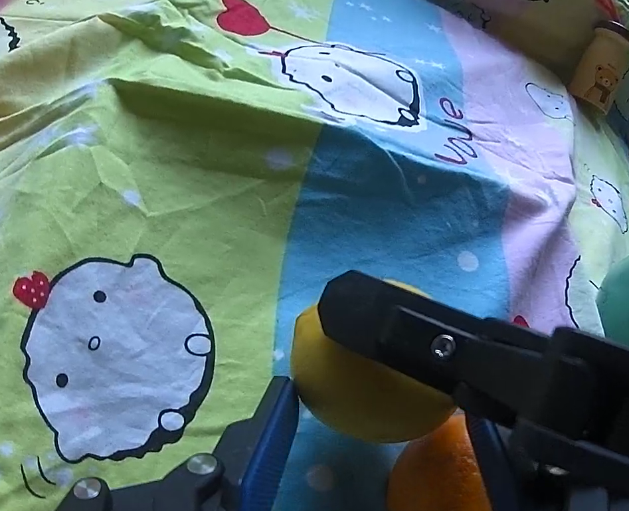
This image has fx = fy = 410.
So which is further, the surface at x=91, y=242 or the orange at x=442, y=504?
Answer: The surface at x=91, y=242.
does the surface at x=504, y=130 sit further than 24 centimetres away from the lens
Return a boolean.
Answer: True
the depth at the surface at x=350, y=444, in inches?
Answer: 5.7 inches.
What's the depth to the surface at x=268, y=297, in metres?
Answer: 0.165 metres.
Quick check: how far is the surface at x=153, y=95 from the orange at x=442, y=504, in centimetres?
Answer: 18.9 centimetres.
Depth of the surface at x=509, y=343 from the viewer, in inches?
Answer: 2.6 inches.
